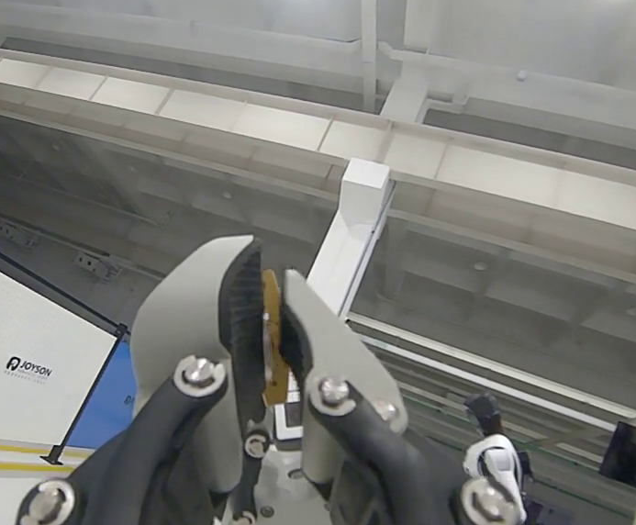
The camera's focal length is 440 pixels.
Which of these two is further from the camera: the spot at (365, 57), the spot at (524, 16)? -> The spot at (365, 57), it's more distant.
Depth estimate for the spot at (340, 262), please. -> Roughly 738 cm from the viewpoint.
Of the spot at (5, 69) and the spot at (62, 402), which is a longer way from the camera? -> The spot at (5, 69), I'd say.
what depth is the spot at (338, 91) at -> The spot at (338, 91) sits about 889 cm away.
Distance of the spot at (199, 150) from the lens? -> The depth is 863 cm.
